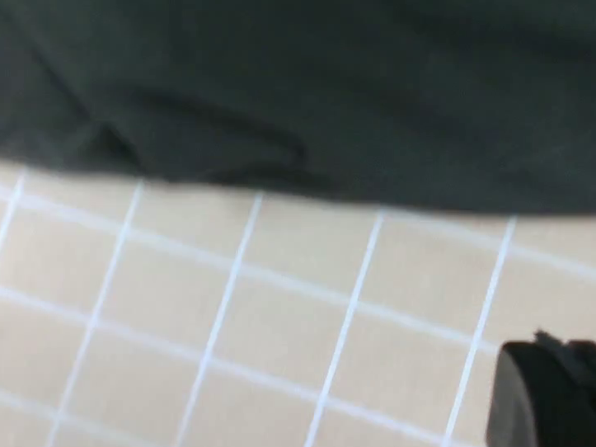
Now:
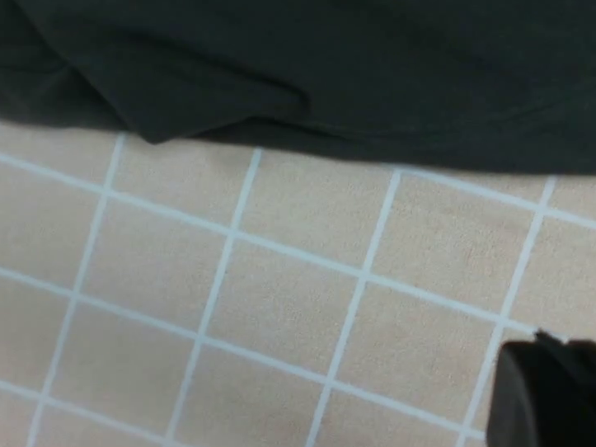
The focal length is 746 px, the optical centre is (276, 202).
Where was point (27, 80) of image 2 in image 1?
[61, 131]
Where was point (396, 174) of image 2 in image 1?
[379, 219]
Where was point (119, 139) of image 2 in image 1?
[139, 185]
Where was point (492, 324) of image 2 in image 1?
[467, 345]
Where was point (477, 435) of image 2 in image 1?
[459, 444]
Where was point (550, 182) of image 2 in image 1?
[510, 225]
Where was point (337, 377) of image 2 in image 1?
[330, 394]
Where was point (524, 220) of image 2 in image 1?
[491, 256]
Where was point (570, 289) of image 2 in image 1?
[533, 315]
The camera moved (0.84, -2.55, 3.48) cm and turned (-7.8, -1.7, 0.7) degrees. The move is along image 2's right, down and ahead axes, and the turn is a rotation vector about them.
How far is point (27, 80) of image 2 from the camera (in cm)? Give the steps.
Same point in image 1: (61, 131)
Lens distortion: small
Without the rotation = (61, 131) rotated by (7.8, 1.7, -0.7) degrees = (79, 30)
Shift in x = 79 - 27 = 52 px
Pixels from centre = 79 - 276 = -197 px
Depth = (focal length · move right - pixels from centre · move ahead) / shift = (746 · 0.84 - (-197) · 3.48) / 52 = (626.64 - (-685.56)) / 52 = 1312.2 / 52 = 25.2 cm
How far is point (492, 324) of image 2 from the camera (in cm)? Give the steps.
Same point in image 1: (467, 345)
Lens distortion: small
Without the rotation = (467, 345) rotated by (7.8, 1.7, -0.7) degrees = (489, 240)
Shift in y = 240 - 324 = -84 px
Pixels from centre = 240 - 202 = 38 px
Depth = (focal length · move down - pixels from centre · move ahead) / shift = (746 · (-2.55) - 38 · 3.48) / (-84) = (-1902.3 - 132.24) / (-84) = -2034.54 / (-84) = 24.2 cm
